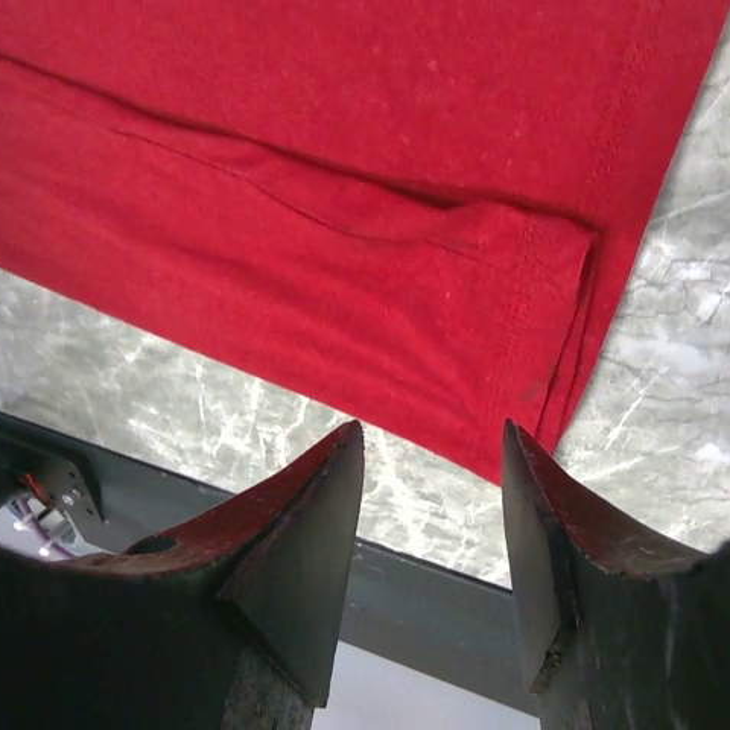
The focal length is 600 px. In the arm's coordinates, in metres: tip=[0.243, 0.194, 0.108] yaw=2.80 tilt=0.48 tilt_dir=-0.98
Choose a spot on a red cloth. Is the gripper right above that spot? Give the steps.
Red cloth: at (380, 204)
Where the gripper would land: (530, 290)
Error right in the image ≈ -0.062 m
Error up in the image ≈ 0.022 m
Image right, in the arm's axes = (cos(yaw), sin(yaw)) = (cos(2.80), sin(2.80)) = (-0.942, 0.335)
Image up, in the arm's axes = (-sin(yaw), cos(yaw)) = (-0.335, -0.942)
Move = error right * image right + error up * image up = -0.062 * (-0.942, 0.335) + 0.022 * (-0.335, -0.942) = (0.051, -0.041) m
Target = tip + move = (0.243, 0.194) + (0.051, -0.041) = (0.294, 0.153) m
Length of the move = sqrt(0.051^2 + (-0.041)^2) = 0.065 m
Lined up (within 0.02 m)? 0.065 >= 0.02, so no
